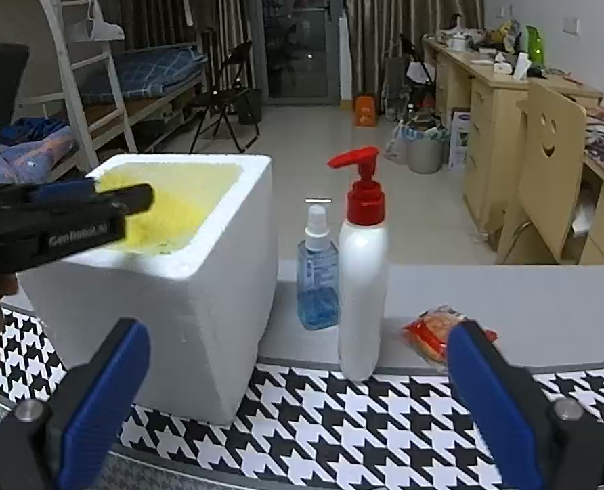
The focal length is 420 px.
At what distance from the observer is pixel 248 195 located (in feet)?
1.023

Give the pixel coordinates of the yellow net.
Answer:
(168, 210)

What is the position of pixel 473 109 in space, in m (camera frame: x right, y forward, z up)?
(0.843, 1.831, 0.646)

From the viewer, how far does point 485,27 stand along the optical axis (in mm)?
2970

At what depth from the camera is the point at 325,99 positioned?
383.1 centimetres

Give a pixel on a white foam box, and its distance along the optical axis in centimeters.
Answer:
(215, 292), 26.3 centimeters

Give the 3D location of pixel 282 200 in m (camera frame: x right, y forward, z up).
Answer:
(-0.109, 2.267, 0.242)

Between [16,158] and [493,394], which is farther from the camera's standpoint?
[16,158]

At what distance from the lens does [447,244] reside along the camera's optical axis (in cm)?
185.1

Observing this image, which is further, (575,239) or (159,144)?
(159,144)

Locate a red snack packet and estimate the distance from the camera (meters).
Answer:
(432,332), 0.367 meters

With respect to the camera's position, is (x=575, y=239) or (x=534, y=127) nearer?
(x=575, y=239)

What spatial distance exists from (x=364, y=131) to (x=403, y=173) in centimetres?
82.7

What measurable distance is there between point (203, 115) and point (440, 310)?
2995 millimetres

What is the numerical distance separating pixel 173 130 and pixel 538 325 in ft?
10.525

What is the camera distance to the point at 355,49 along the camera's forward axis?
3336 millimetres

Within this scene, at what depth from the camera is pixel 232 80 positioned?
3058 millimetres

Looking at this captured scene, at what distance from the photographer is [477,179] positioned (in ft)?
6.162

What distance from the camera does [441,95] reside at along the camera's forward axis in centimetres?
253.8

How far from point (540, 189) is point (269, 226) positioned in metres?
1.010

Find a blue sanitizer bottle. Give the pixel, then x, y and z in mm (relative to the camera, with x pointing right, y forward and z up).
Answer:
[318,271], at (15, 377, -24)
